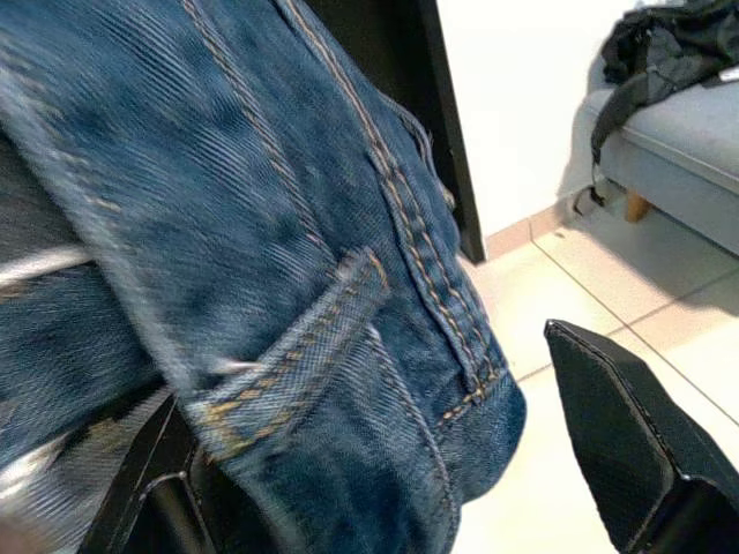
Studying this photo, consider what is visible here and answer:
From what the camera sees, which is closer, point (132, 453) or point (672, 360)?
point (132, 453)

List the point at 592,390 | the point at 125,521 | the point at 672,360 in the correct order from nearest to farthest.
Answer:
the point at 125,521 < the point at 592,390 < the point at 672,360

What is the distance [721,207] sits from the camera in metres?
0.840

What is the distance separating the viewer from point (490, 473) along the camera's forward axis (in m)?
0.144

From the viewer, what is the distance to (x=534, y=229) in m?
1.133

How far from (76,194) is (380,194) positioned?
0.073 m

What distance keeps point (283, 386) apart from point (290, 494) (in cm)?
2.1

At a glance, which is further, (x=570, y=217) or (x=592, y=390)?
(x=570, y=217)

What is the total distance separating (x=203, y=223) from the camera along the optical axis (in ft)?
0.280

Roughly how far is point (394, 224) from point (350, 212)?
1.5cm

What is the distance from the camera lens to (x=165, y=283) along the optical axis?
0.079 metres

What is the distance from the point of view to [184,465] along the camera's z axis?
0.073 meters

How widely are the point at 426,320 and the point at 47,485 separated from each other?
9.1 centimetres

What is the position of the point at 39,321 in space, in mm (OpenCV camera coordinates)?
(-55, 9, 78)

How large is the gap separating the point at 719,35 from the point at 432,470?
1081 millimetres

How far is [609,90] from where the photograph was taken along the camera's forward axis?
0.968 metres

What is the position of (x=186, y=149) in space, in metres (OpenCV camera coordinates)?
(-0.034, -0.023, 0.088)

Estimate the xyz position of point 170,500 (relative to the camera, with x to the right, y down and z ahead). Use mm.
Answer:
(-30, 35, 71)

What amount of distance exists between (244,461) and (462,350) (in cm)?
7.7

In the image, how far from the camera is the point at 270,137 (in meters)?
0.103

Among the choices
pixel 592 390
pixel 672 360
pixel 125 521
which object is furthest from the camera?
pixel 672 360

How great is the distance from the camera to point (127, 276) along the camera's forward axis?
7.7cm
